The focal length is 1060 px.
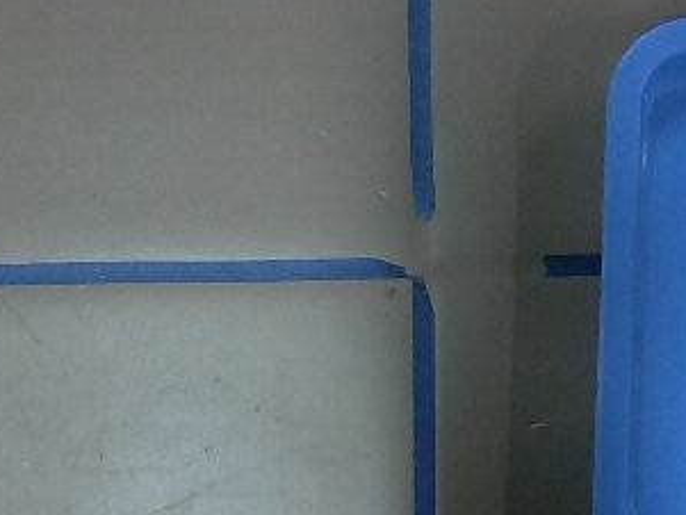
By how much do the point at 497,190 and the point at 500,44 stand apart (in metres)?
0.067

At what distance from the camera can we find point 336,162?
0.488 metres

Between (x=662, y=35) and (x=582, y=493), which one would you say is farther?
(x=582, y=493)

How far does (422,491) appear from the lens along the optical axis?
491mm

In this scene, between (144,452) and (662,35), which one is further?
(144,452)

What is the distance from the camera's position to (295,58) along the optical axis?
488 millimetres

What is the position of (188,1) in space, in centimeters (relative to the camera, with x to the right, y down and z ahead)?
(-7.1, -11.8, 48.9)

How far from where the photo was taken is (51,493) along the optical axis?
497 millimetres

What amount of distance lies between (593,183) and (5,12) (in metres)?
0.281

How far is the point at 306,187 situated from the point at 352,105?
1.70 inches

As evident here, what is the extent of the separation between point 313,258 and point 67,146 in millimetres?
125

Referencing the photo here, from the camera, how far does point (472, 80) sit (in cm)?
48.5

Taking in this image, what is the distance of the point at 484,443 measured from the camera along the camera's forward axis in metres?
0.489

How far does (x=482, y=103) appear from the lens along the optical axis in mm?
485

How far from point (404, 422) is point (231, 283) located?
4.06 inches

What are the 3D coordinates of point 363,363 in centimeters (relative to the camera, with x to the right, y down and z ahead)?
(1.0, 4.9, 49.0)

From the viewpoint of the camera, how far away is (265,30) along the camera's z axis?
488 mm

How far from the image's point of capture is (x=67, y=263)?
1.621ft

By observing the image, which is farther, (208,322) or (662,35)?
(208,322)

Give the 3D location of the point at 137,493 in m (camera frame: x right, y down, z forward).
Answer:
(-0.096, 0.110, 0.496)

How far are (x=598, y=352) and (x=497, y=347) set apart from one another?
4.6cm
